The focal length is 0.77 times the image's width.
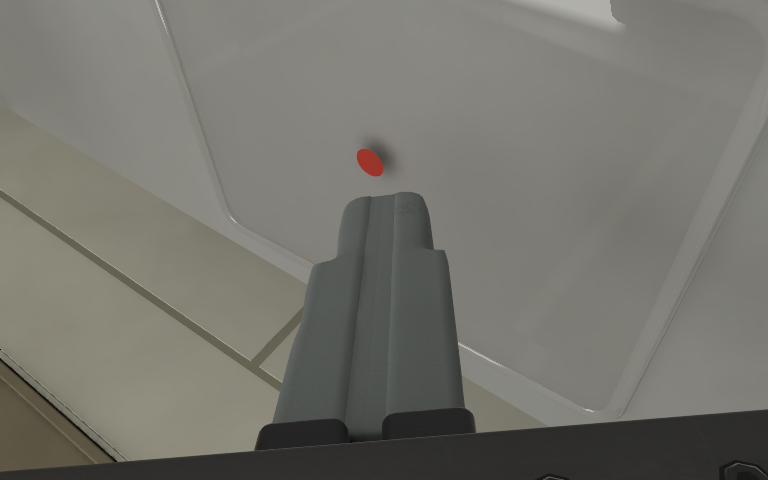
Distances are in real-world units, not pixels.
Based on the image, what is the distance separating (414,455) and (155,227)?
1.63 metres

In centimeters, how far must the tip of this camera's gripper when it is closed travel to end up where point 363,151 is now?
12.4

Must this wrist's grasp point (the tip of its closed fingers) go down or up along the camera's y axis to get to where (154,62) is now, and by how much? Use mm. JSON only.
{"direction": "up", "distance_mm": 103}

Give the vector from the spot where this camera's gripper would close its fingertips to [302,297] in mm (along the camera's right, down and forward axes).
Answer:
(-195, 136, 1261)

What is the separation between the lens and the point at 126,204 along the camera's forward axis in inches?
64.30

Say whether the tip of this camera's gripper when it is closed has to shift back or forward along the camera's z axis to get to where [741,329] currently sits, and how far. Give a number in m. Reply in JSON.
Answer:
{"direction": "forward", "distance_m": 0.064}

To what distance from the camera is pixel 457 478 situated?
61 millimetres

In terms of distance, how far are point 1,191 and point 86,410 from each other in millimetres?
809

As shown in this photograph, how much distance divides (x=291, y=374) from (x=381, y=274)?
30 millimetres

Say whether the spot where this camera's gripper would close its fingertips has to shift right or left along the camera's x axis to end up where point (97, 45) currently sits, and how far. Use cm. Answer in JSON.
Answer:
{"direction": "left", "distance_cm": 18.0}

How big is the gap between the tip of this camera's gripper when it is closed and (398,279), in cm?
4.3

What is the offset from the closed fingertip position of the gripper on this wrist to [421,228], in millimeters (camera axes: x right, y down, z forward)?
(6, -3, -24)

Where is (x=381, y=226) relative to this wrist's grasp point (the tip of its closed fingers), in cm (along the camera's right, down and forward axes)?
(-0.3, -0.4, -2.1)

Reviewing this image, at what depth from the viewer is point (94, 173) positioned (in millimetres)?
1721

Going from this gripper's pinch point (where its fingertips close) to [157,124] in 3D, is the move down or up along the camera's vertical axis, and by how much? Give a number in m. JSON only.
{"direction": "up", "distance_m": 0.076}

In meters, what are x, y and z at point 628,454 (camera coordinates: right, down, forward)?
(0.025, 0.022, 0.060)

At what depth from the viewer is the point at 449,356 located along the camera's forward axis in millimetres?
91

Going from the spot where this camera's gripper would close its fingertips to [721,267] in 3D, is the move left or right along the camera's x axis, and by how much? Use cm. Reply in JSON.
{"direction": "right", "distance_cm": 11.4}

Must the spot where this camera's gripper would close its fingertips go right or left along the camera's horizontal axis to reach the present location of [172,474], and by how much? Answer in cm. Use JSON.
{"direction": "left", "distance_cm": 2.6}

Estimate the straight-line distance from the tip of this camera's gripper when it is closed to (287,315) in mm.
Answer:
1259
